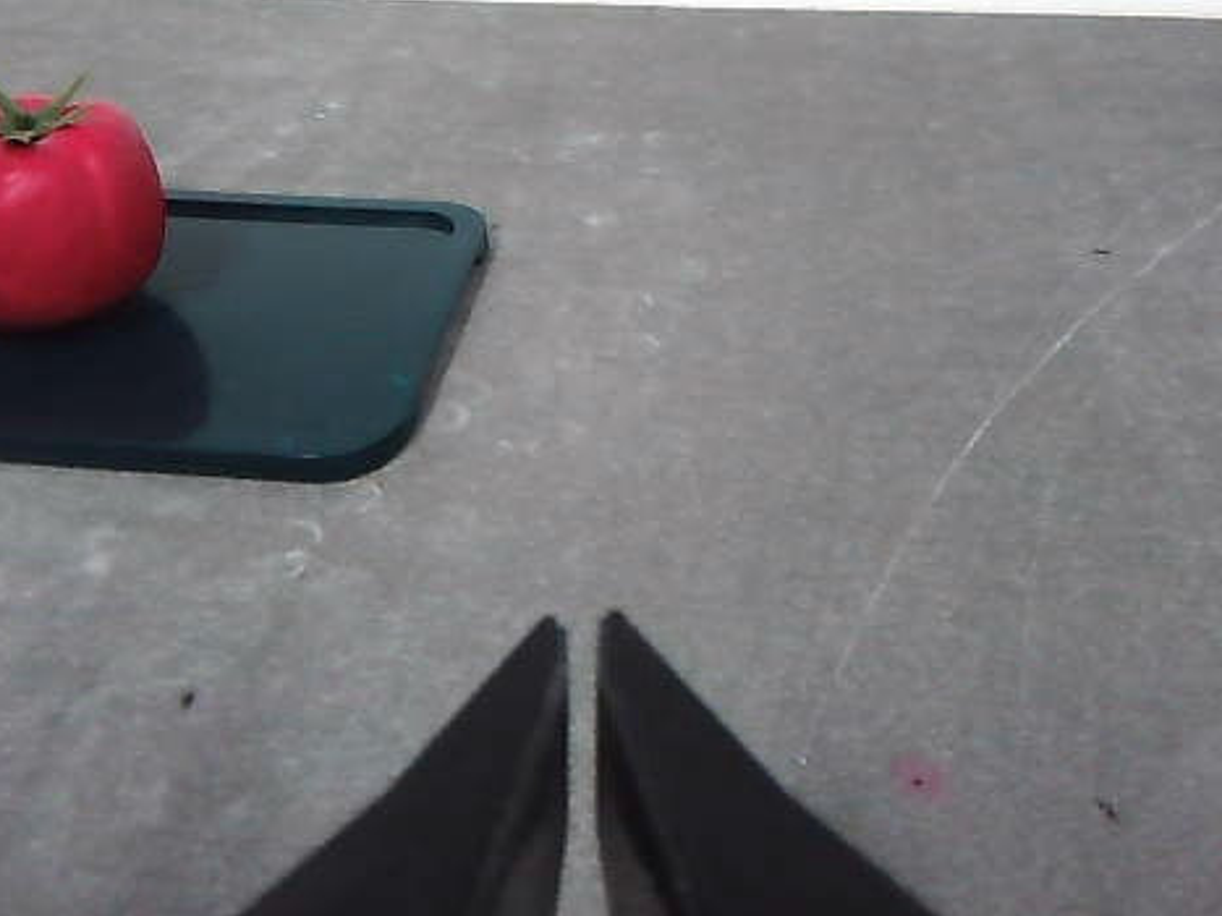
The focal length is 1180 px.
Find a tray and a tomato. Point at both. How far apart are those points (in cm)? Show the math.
Tray: at (281, 338), depth ≈ 38.3 cm
Tomato: at (24, 208), depth ≈ 34.9 cm
Offset in the image plane ≈ 7.6 cm
Depth offset = 38.3 - 34.9 = 3.4 cm
Distance = sqrt(offset in the image plane^2 + depth offset^2) = sqrt(7.6^2 + 3.4^2) = 8.3 cm
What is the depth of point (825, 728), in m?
0.256
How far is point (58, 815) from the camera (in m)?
0.239
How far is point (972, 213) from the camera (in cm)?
46.6
